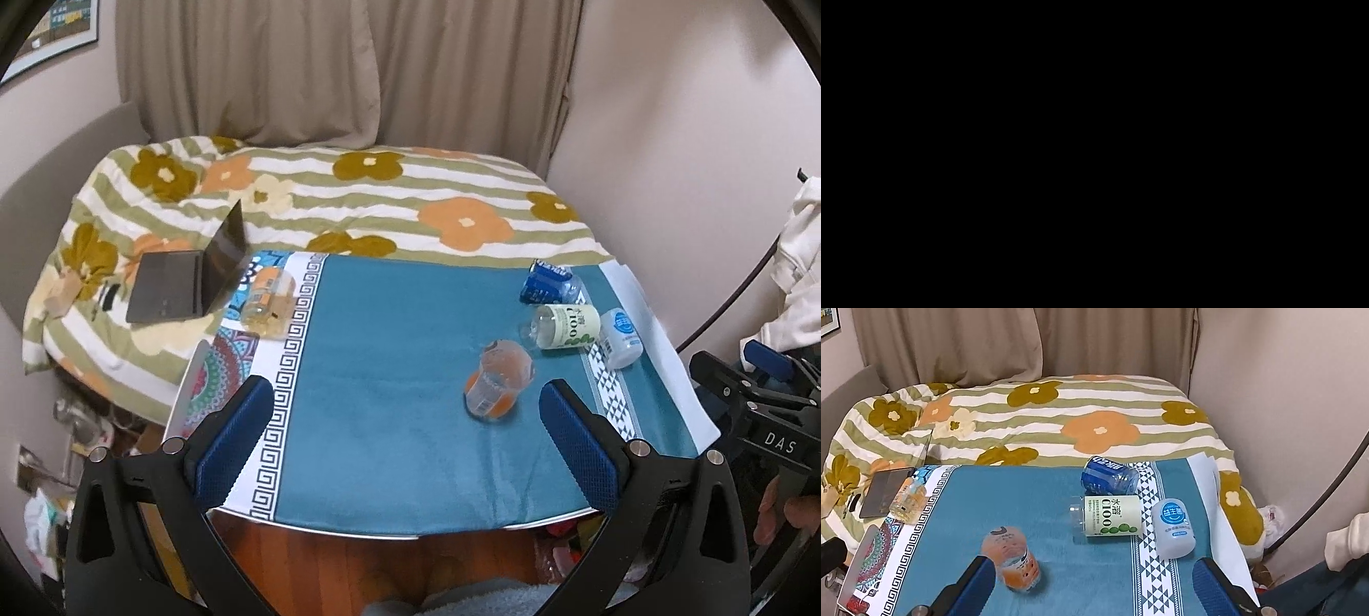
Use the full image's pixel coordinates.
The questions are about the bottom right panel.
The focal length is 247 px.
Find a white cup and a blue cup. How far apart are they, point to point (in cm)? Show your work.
White cup: at (1173, 529), depth ≈ 33.0 cm
Blue cup: at (1109, 474), depth ≈ 40.7 cm
Gap in the image plane ≈ 11.7 cm
Depth gap = 40.7 - 33.0 = 7.7 cm
Straight-line distance = √(gap in the image plane² + depth gap²) = √(11.7² + 7.7²) = 14.0 cm
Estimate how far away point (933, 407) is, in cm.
113.3
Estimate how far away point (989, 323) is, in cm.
106.6
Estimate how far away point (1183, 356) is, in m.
1.257
